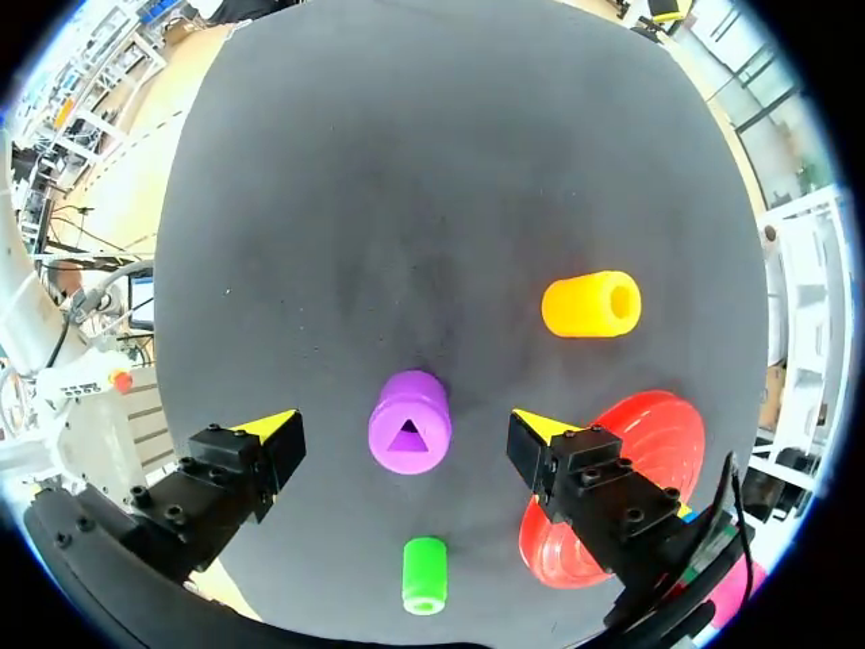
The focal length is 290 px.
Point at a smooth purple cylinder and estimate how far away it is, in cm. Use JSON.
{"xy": [410, 422], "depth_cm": 9.4}
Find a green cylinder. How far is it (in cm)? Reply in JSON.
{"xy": [425, 555], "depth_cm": 12.6}
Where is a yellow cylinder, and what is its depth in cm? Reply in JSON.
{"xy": [599, 304], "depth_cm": 9.5}
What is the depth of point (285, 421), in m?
0.087
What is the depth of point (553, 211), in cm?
14.4
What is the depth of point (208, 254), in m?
0.154
